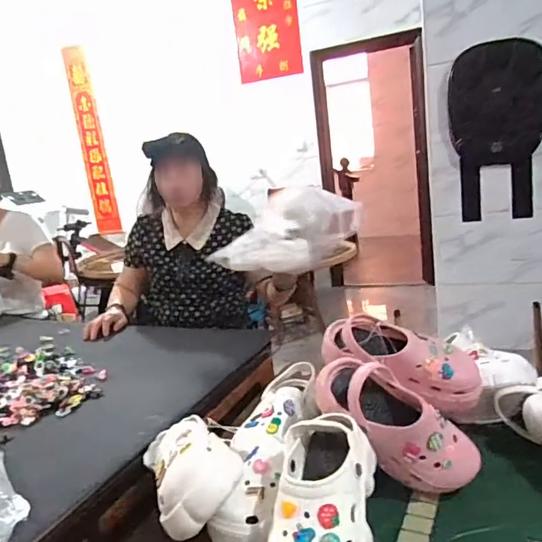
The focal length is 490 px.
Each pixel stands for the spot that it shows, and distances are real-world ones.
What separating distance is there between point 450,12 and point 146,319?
2023 mm

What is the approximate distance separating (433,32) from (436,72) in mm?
184

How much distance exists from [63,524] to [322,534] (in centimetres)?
34.1

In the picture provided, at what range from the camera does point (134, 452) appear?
0.785 meters

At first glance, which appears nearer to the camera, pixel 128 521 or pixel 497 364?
pixel 128 521

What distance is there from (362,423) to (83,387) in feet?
1.966

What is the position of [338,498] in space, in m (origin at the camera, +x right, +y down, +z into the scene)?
(0.080, 0.270, 0.581)

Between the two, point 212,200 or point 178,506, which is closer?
point 178,506

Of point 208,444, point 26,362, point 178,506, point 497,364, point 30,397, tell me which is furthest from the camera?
point 26,362

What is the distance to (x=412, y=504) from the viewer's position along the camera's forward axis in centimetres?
71.4

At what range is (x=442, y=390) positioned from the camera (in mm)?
782

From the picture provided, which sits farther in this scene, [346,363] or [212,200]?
[212,200]

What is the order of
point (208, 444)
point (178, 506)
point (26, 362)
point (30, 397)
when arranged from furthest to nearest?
1. point (26, 362)
2. point (30, 397)
3. point (208, 444)
4. point (178, 506)

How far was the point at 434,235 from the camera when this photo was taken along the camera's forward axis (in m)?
2.743

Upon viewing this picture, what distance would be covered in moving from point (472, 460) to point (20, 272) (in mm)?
1646

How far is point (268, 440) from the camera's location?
0.762 meters

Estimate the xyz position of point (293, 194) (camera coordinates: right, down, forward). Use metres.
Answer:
(0.049, -0.169, 1.080)

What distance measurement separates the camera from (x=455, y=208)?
101.89 inches

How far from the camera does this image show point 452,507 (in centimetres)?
69.9

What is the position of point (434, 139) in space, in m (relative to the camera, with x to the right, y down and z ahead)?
(0.859, -0.694, 2.581)

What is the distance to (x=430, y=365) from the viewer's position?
76.7 centimetres

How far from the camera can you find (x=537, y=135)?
228.0cm

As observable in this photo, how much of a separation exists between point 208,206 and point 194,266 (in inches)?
7.58
